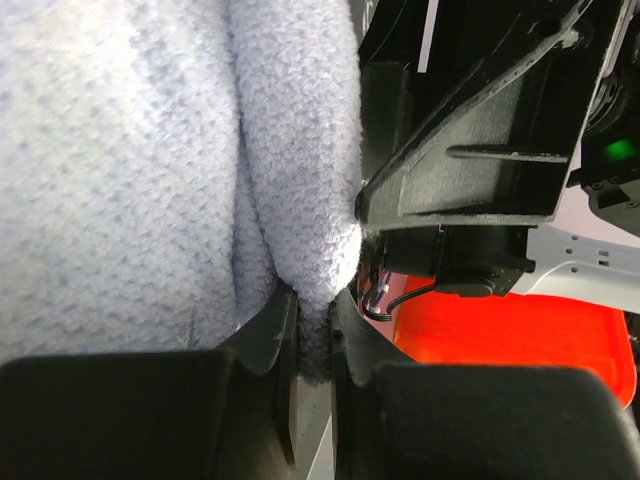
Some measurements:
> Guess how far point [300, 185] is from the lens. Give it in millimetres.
120 mm
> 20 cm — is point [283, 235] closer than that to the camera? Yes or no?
yes
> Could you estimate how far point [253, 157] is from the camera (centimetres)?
12.5 cm
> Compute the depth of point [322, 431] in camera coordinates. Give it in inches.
13.3 in
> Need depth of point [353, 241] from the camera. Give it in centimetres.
12.6 cm
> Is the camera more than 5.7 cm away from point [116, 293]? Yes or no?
yes
